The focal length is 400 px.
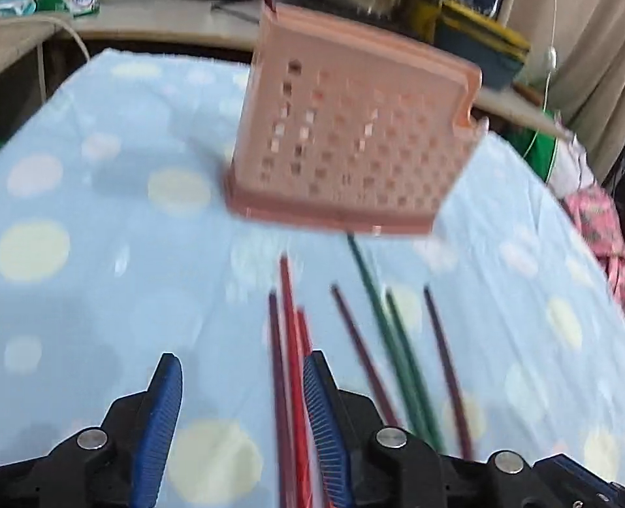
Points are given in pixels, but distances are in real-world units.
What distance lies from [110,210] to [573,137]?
4.252ft

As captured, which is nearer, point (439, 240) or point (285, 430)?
point (285, 430)

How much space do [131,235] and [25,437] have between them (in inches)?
5.89

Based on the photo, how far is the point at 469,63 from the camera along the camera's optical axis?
76.3 cm

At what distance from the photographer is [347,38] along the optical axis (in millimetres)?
208

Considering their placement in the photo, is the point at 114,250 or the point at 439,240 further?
the point at 439,240

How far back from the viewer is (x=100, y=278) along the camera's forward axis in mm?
219

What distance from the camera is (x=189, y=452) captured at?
170mm

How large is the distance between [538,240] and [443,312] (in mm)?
219

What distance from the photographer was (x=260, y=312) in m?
0.241

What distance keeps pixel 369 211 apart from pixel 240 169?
10.6cm

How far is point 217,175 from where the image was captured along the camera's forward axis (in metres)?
0.319

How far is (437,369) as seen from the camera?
251 millimetres

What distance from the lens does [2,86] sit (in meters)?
0.471

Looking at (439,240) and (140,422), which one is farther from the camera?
(439,240)

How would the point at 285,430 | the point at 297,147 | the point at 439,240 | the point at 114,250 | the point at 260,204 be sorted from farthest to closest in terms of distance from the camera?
the point at 439,240 → the point at 260,204 → the point at 297,147 → the point at 114,250 → the point at 285,430

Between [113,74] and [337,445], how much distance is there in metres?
0.486

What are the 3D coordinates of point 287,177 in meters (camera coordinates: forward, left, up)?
(0.277, 0.017, 0.053)

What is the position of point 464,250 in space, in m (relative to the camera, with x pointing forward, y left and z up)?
(0.350, -0.140, 0.003)

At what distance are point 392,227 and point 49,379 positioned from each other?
0.898 ft

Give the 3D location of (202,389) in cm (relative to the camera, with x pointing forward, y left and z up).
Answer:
(19.5, 5.6, -7.1)

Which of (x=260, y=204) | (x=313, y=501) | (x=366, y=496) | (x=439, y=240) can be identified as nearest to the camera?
(x=366, y=496)

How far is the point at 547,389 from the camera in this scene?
265 mm
